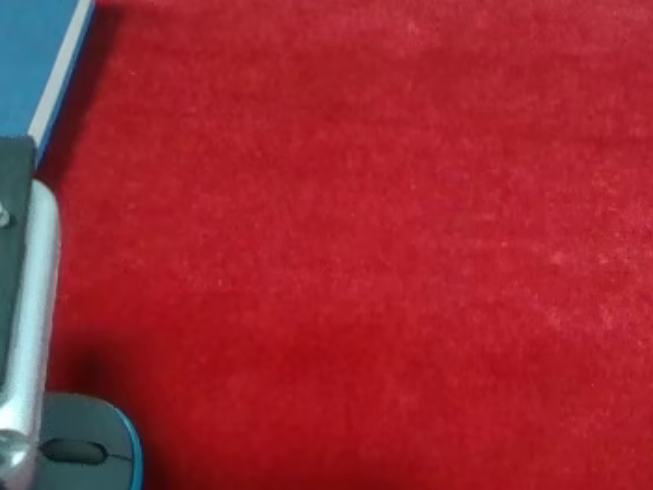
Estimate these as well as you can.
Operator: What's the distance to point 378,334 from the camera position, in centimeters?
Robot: 42.6
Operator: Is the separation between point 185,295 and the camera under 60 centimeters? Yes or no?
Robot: Yes.
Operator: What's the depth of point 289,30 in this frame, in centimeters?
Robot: 55.3
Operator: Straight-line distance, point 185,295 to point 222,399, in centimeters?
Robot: 5.4
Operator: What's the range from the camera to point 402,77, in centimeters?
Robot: 52.2
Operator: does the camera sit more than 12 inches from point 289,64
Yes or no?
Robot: Yes.
